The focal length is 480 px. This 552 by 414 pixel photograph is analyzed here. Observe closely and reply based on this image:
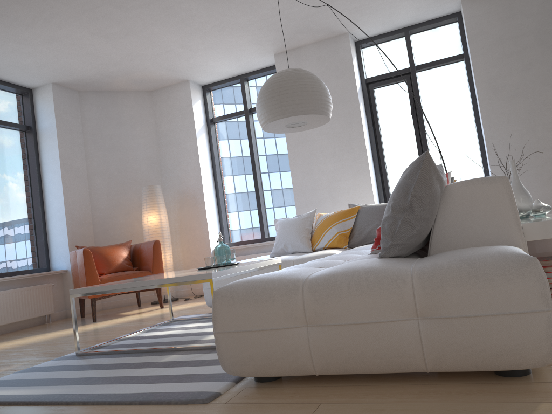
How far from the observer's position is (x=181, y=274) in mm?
3219

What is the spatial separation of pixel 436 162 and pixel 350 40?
1.85m

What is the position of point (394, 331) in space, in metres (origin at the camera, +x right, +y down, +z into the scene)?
(0.42, 0.44, 1.69)

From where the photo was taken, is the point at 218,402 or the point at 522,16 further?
the point at 522,16

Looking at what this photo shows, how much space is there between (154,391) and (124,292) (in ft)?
11.3

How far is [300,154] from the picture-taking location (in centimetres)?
607

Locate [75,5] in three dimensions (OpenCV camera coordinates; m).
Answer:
(-1.86, -1.87, 4.43)

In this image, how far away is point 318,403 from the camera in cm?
164

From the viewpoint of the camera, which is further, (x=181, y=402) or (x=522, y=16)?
(x=522, y=16)

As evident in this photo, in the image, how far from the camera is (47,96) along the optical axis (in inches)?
243

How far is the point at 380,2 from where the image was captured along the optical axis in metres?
5.20

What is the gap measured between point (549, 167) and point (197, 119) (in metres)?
4.42

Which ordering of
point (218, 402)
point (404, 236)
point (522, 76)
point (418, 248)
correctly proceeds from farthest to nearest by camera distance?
point (522, 76) > point (418, 248) > point (404, 236) > point (218, 402)

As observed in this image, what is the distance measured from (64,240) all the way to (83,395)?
4.31 meters

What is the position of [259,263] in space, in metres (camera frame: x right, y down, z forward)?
(-0.12, 0.40, 3.38)

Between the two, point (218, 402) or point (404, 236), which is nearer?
point (218, 402)

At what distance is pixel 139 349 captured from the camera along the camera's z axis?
2.96 meters

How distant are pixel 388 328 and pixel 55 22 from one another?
14.9 feet

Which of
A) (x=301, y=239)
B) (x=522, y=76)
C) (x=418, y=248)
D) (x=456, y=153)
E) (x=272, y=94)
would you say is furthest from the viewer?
(x=456, y=153)

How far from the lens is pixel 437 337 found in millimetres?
1637

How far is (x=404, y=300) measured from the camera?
1685mm

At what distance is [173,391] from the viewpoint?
1.99 m

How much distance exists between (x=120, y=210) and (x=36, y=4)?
294 cm
